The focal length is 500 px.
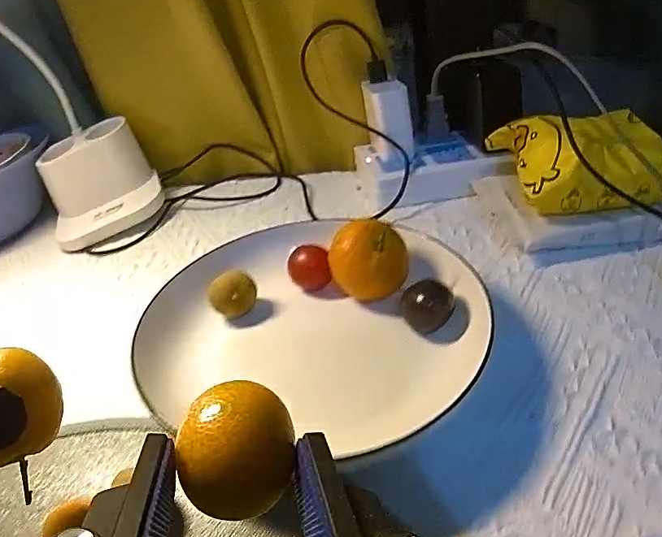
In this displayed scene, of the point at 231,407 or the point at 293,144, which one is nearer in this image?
the point at 231,407

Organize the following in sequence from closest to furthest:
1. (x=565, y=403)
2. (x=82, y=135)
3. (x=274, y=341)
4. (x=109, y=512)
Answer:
(x=109, y=512), (x=565, y=403), (x=274, y=341), (x=82, y=135)

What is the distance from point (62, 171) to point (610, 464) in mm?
441

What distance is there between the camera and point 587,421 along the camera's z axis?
0.665ft

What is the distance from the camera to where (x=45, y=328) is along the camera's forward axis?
30.0cm

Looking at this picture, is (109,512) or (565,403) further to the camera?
(565,403)

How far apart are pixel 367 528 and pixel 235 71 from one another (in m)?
0.376

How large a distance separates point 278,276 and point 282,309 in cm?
2.8

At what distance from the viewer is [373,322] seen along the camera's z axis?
0.878 ft

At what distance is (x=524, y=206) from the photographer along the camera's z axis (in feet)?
1.045

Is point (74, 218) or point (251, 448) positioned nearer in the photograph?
point (251, 448)

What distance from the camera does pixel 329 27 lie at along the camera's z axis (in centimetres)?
35.7

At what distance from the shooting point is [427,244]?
0.925ft

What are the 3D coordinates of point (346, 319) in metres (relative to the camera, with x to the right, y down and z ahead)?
(0.008, 0.027, 0.272)

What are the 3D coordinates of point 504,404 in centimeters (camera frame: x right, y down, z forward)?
(8.3, 6.1, 21.8)

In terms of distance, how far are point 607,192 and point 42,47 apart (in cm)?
44.9

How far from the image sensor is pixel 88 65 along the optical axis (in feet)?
1.277

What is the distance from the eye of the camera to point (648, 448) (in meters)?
0.184

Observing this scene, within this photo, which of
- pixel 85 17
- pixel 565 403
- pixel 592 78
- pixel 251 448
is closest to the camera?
pixel 251 448

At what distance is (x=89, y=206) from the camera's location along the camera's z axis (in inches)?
16.05

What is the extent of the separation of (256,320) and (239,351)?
0.97 inches

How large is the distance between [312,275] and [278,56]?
0.665 feet

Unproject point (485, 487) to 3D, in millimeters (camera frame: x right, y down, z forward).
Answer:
(67, 86, 185)
